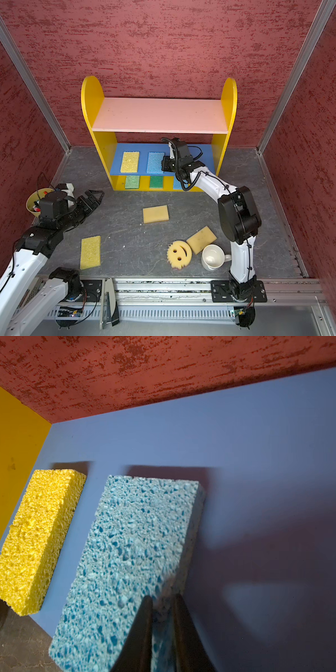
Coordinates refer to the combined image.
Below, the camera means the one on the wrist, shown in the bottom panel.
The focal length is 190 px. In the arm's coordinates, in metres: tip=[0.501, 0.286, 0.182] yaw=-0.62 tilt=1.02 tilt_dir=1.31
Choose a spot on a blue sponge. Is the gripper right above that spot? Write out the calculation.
Blue sponge: at (126, 563)
Going straight down, the gripper lands at: (157, 607)
Offset right in the picture: about -0.018 m
Offset up in the picture: about 0.022 m
Picture right, in the arm's axes = (cos(yaw), sin(yaw)) = (cos(-0.62), sin(-0.62)) = (0.814, -0.581)
Picture up, in the arm's axes = (-sin(yaw), cos(yaw)) = (0.581, 0.814)
Move = offset right * picture right + offset up * picture up = -0.018 * (0.814, -0.581) + 0.022 * (0.581, 0.814) = (-0.002, 0.028) m
New position = tip + move = (0.501, 0.286) + (-0.002, 0.028) = (0.499, 0.314) m
Length of the move = sqrt((-0.002)^2 + 0.028^2) = 0.028 m
Lined up (within 0.02 m)? 0.028 >= 0.02, so no
